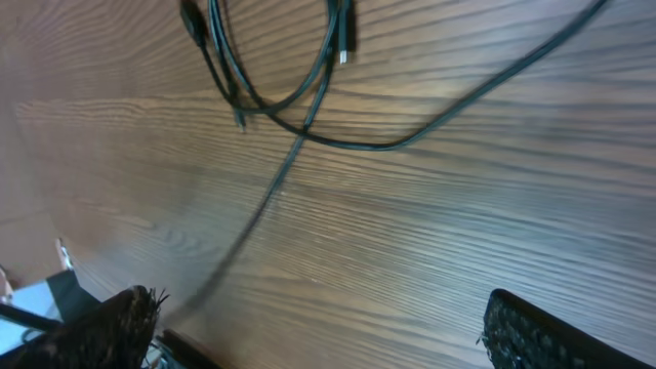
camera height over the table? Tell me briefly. The camera is at 18.9 cm.
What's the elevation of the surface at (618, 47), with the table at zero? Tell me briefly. It's 0.0 cm up.
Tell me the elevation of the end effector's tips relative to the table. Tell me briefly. I'd estimate 12.8 cm.
